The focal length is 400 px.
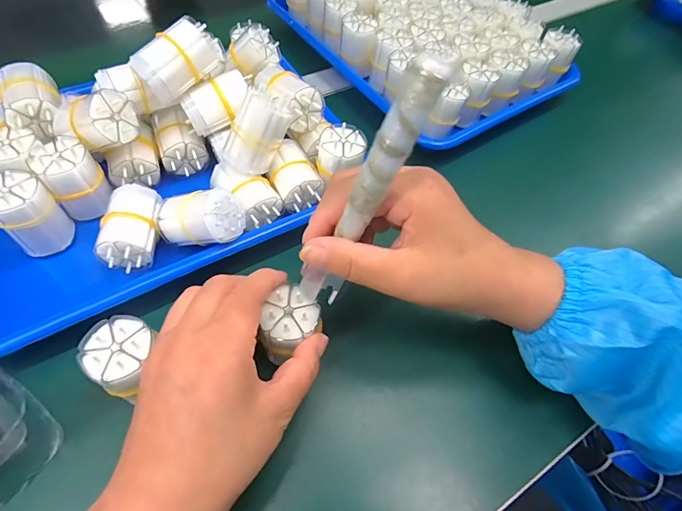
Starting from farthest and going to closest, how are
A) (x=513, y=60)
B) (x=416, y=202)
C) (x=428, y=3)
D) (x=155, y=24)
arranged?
1. (x=155, y=24)
2. (x=428, y=3)
3. (x=513, y=60)
4. (x=416, y=202)

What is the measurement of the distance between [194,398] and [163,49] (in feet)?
0.835

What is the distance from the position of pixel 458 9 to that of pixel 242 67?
0.268 metres

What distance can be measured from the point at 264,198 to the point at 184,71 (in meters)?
0.113

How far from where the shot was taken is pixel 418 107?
0.164m

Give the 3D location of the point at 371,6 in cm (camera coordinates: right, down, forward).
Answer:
(3.4, -27.6, 44.5)

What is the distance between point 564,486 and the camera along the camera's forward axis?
55.7 cm

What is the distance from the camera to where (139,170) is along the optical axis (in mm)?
332

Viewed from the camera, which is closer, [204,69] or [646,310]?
[646,310]

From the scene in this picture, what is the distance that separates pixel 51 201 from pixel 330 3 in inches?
13.69

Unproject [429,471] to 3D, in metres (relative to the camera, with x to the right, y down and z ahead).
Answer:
(0.070, 0.170, 0.315)

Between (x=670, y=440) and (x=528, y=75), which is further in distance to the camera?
(x=528, y=75)

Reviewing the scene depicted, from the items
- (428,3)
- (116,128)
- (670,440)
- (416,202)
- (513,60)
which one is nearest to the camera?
(416,202)

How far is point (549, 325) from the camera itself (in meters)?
0.240

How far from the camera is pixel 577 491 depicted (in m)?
0.540

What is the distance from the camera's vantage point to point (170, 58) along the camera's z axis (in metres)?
0.299

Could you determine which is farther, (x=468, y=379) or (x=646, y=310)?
(x=468, y=379)

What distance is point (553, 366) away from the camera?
25.5 cm

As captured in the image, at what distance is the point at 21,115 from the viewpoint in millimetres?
306

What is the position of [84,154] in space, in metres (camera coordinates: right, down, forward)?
(-0.191, -0.075, 0.299)

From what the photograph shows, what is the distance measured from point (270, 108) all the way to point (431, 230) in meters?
0.161

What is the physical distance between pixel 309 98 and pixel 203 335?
0.217 meters

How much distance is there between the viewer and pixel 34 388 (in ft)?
0.879
